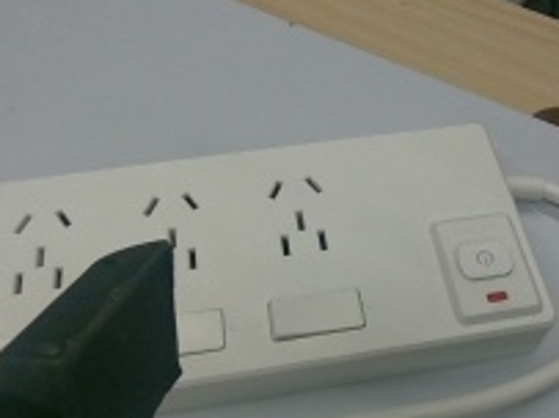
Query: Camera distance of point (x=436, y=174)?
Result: That's 218 mm.
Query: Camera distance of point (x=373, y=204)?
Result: That's 212 mm.
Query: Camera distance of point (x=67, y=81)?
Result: That's 292 mm.
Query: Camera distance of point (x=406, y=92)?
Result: That's 275 mm.
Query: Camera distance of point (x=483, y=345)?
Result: That's 188 mm.
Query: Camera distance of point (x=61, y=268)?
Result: That's 206 mm.
